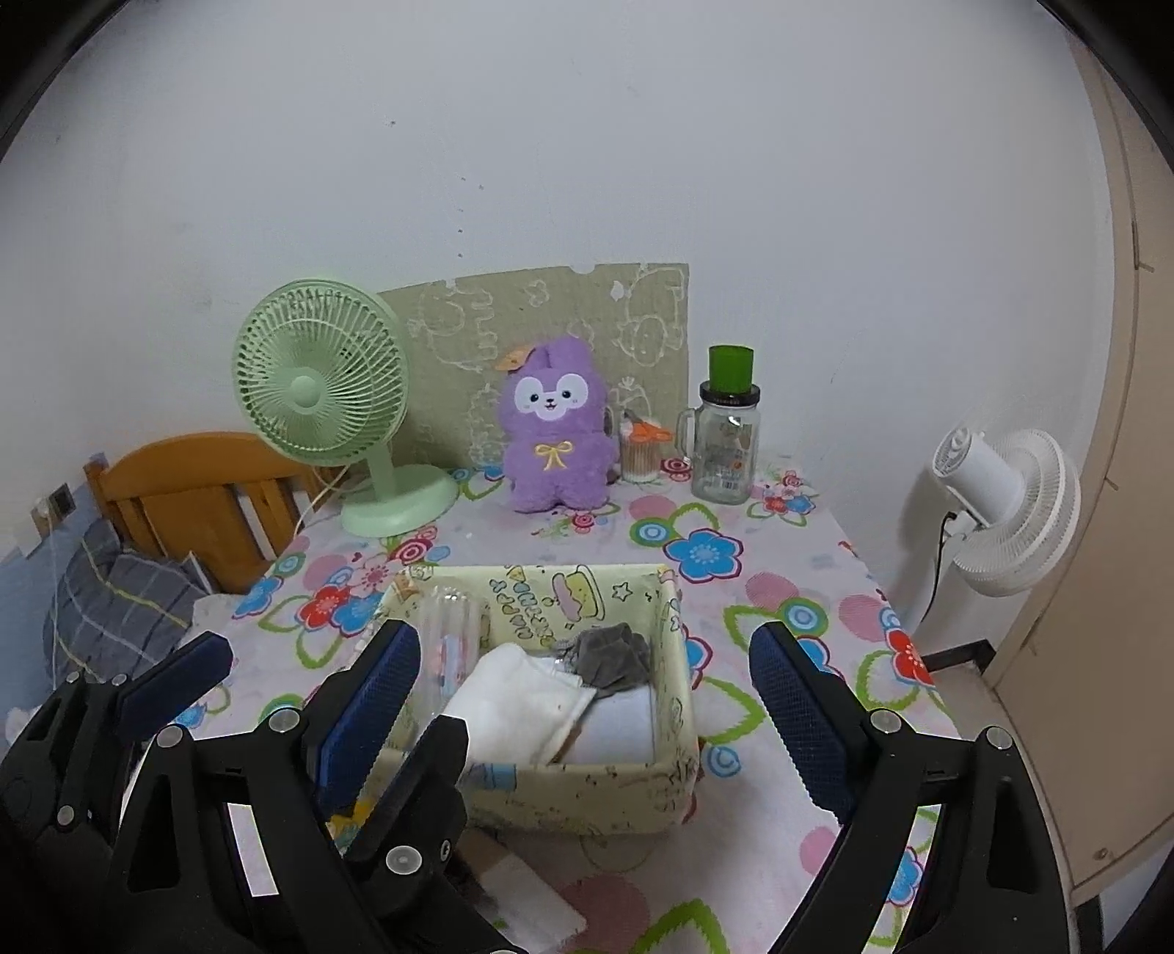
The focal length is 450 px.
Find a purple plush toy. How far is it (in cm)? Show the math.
Pixel: (555, 430)
Edges: (504, 430), (605, 420)
Size in pixels = sqrt((605 - 504)^2 + (430 - 420)^2) = 101 px
Physical size: about 12.4 cm
Depth = focal length * physical size / size in pixels = 450 * 12.4 / 101 = 55.2 cm
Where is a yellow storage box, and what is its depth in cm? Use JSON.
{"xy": [587, 778], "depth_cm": 17.2}
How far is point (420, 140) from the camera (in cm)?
43.3
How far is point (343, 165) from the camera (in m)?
0.440
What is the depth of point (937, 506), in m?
0.687
